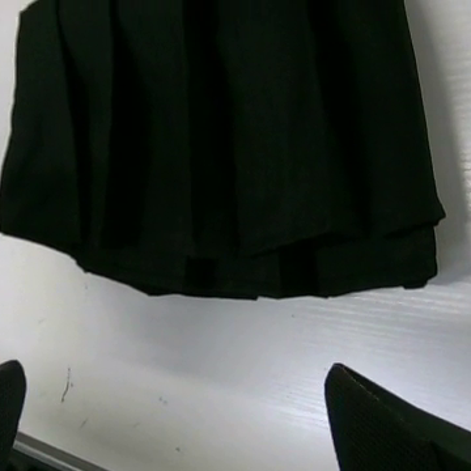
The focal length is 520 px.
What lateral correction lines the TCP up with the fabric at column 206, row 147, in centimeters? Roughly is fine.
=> right by 1 centimeter
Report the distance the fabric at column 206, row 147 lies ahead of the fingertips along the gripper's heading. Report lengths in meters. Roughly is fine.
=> 0.18 meters
